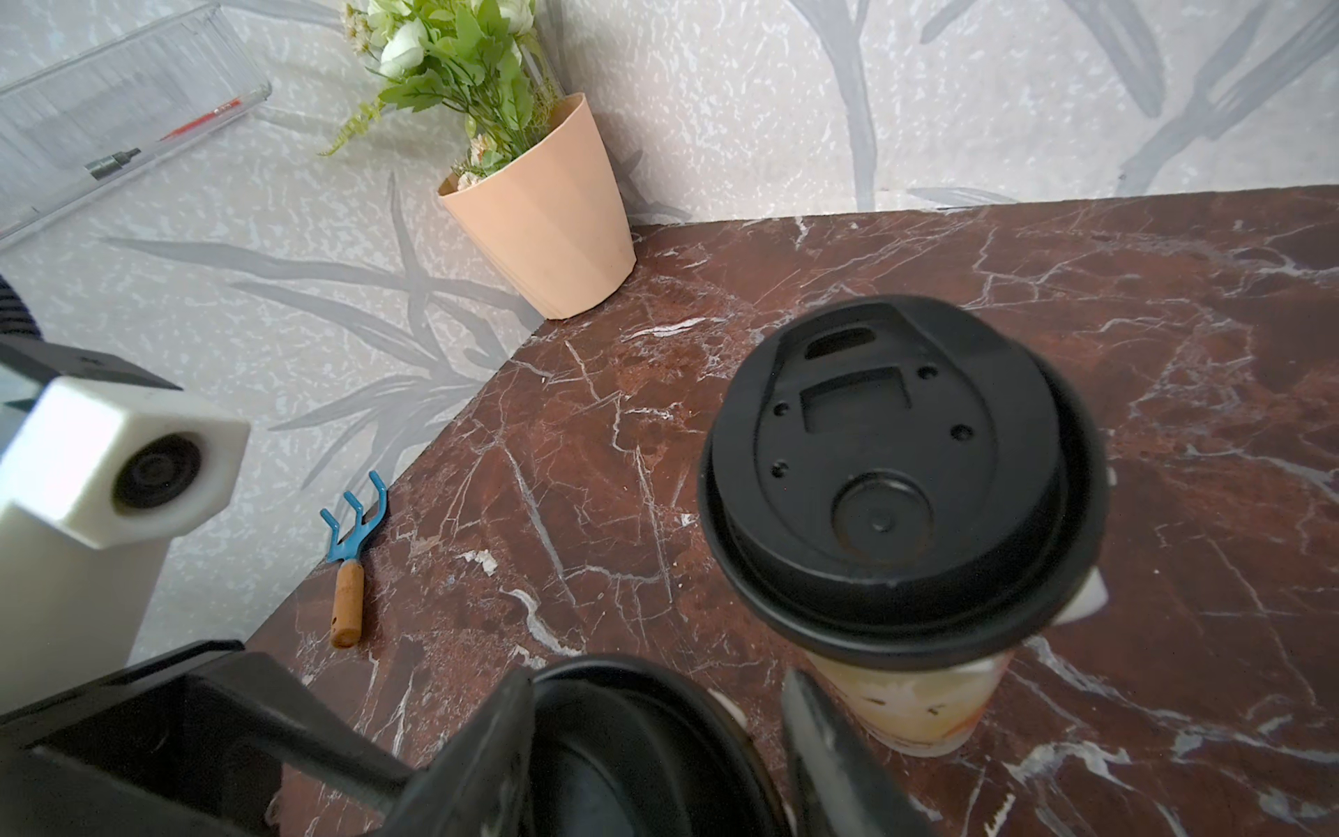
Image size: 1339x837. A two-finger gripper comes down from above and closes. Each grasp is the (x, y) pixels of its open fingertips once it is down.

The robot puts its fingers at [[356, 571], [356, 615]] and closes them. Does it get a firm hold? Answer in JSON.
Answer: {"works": false, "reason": "too_narrow"}

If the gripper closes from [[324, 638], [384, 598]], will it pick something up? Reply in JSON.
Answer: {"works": true}

